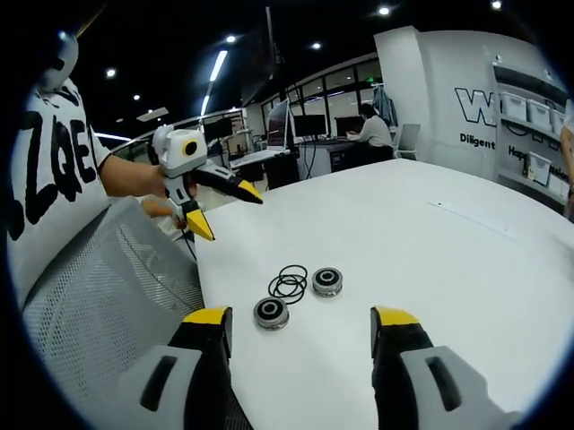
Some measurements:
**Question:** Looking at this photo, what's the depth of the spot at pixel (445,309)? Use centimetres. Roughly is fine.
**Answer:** 17 cm

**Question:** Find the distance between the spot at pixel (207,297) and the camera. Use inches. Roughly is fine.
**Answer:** 10 in

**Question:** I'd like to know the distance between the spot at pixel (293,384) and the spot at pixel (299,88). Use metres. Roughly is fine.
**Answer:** 5.00 m

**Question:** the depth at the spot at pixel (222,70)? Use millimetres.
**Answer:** 2555 mm

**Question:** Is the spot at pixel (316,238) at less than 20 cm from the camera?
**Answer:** no

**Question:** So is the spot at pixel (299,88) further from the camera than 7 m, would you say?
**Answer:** no

